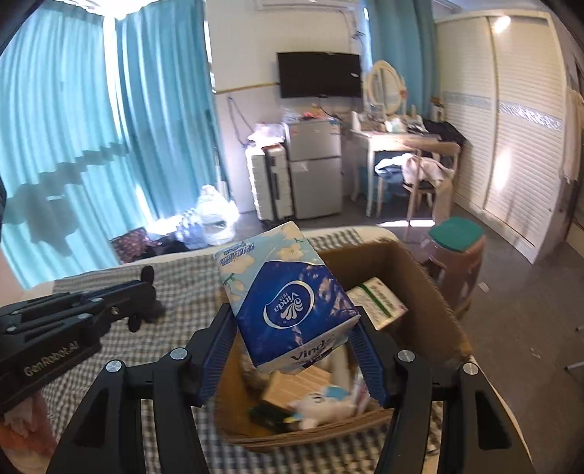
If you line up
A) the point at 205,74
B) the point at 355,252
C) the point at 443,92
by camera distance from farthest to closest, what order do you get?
the point at 443,92 > the point at 205,74 > the point at 355,252

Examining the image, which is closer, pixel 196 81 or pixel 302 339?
pixel 302 339

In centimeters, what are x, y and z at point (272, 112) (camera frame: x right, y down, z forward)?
(-16.6, -107.2, 181.7)

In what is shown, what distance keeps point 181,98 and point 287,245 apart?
219.7 cm

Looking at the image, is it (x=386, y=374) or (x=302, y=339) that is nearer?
(x=386, y=374)

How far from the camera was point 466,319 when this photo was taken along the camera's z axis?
3.097 feet

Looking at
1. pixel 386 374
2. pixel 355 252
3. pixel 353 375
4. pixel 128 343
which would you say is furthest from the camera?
pixel 128 343

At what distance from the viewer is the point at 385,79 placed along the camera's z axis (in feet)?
5.476

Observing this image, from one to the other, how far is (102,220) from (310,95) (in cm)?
193.0

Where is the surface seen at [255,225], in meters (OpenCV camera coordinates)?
(-0.311, -0.101, 1.986)

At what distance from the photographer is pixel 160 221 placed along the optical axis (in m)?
2.175

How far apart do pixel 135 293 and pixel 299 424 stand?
8.34 inches

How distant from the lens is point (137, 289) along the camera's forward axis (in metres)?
0.128

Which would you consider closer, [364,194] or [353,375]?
[353,375]

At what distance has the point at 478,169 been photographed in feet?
5.386

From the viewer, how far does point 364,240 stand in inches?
22.93

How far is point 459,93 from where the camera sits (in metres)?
1.533

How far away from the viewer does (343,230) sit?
617mm

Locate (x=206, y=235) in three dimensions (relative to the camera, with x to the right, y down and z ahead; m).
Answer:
(-0.662, -0.019, 1.737)

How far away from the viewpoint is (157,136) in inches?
70.26

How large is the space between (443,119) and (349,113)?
1.083 meters

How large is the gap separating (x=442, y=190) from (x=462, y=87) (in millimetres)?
1290

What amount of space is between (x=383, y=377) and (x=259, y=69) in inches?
84.59
